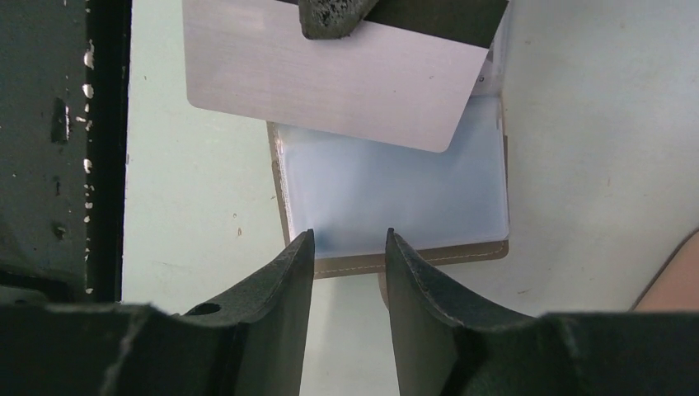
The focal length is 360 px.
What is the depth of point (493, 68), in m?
0.15
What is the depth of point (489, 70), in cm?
14.3
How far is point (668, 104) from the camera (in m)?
0.16
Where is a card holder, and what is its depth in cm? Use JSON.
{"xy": [396, 190], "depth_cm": 15.5}
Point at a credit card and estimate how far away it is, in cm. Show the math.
Location: (330, 82)
Endpoints: (186, 75), (478, 75)
Span in pixels = 478 − 186 = 292 px
Physical span ≈ 8.6 cm
Depth = focal length × physical span / span in pixels = 360 × 8.6 / 292 = 10.6 cm
